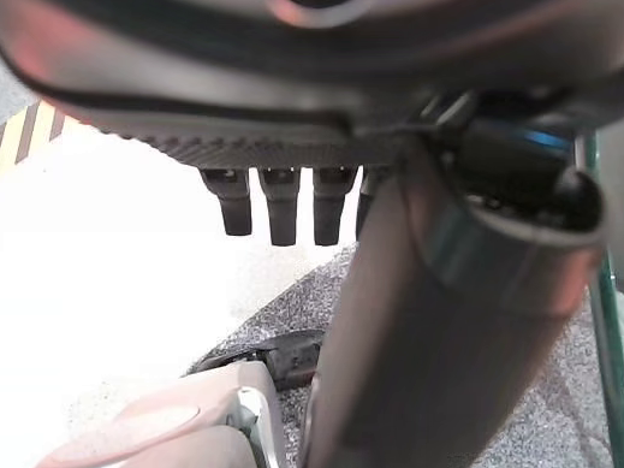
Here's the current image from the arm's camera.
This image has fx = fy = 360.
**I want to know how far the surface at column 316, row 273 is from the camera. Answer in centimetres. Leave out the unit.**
54.1

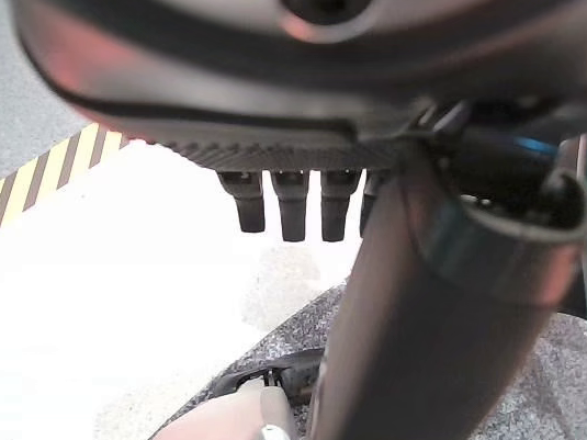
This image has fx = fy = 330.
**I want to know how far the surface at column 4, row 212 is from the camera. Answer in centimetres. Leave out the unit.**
71.7

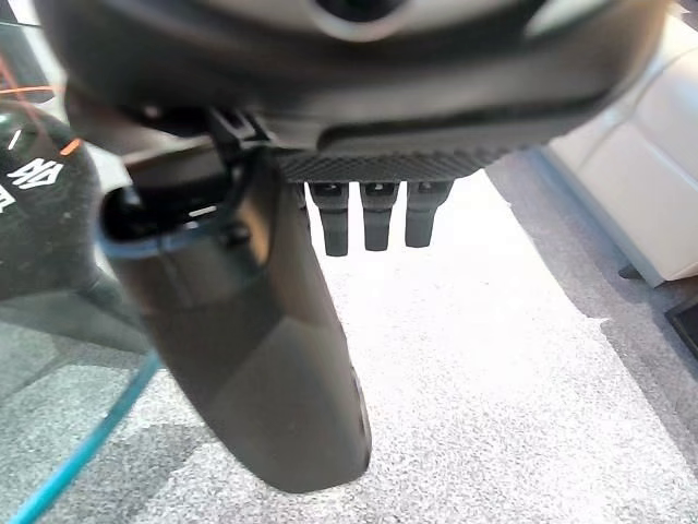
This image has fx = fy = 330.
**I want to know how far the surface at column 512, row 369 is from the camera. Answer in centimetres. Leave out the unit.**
56.0

